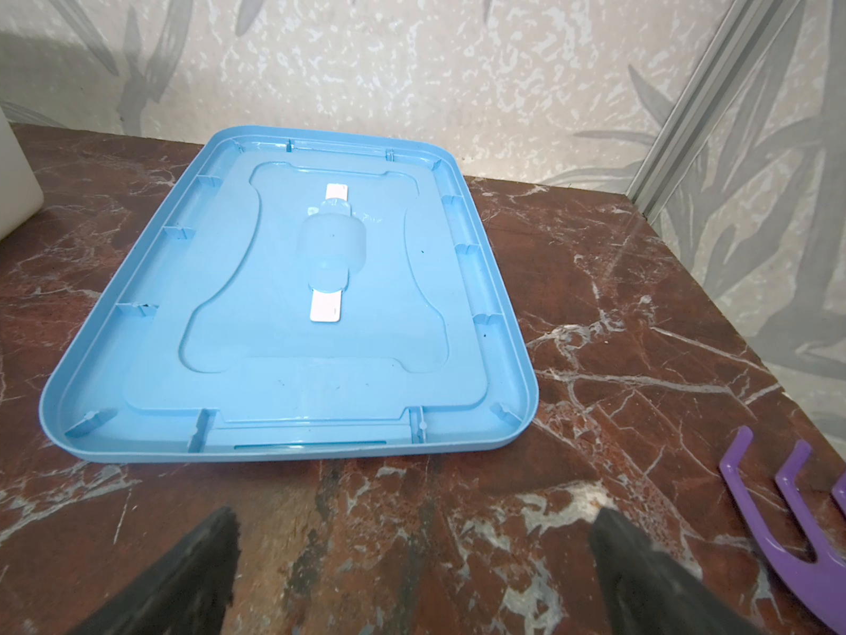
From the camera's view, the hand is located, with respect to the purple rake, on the left.
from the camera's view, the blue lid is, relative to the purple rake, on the left.
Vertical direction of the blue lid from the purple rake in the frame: up
